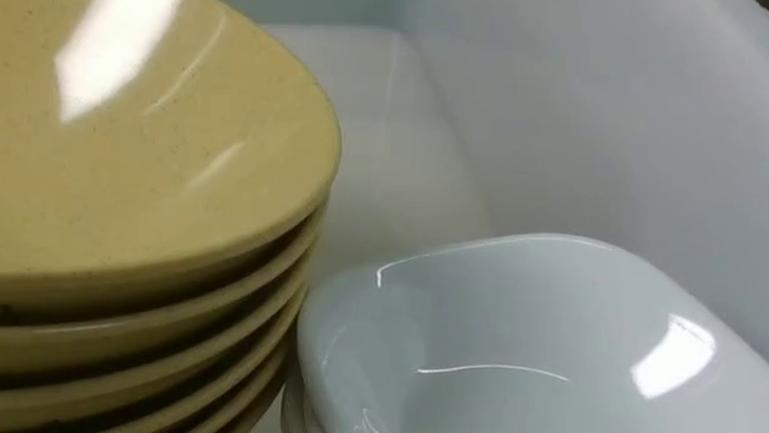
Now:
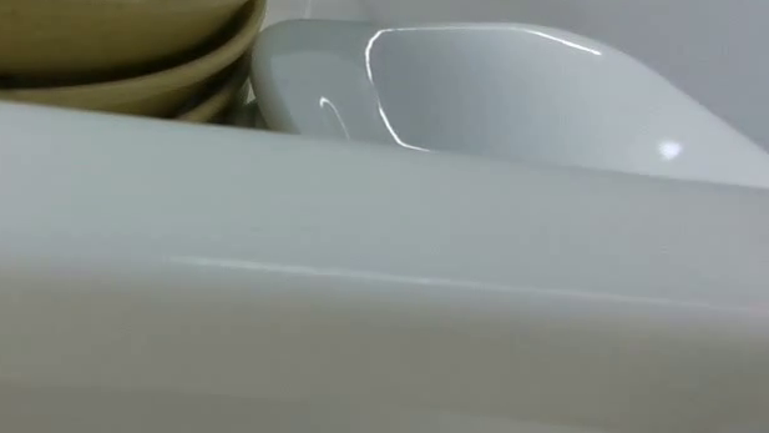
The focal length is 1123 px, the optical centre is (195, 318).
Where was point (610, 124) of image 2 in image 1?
[625, 322]
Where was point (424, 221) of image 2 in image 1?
out of view
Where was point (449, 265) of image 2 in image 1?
out of view
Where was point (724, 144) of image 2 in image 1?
[725, 345]
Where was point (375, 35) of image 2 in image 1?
[409, 268]
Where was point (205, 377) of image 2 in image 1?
out of view
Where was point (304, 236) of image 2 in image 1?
out of view
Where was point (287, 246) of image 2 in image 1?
out of view
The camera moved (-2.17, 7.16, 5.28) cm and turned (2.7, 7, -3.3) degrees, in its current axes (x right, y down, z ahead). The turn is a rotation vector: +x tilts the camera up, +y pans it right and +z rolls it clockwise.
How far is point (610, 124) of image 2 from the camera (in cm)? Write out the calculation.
In image 1: (625, 322)
Lens distortion: small
Without the rotation = (625, 322) rotated by (-2.7, -7, 3.3) degrees = (472, 394)
Shift in y = 394 - 124 = 270 px
Pixels from centre = 394 - 318 = 76 px
Depth = (focal length * move down - pixels from centre * move ahead) / shift = (1123 * 7.16 - 76 * 5.28) / 270 = (8040.68 - 401.28) / 270 = 7639.4 / 270 = 28.3 cm
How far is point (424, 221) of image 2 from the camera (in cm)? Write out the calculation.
In image 1: out of view, so can't triangulate
Depth ~ 12.8 cm
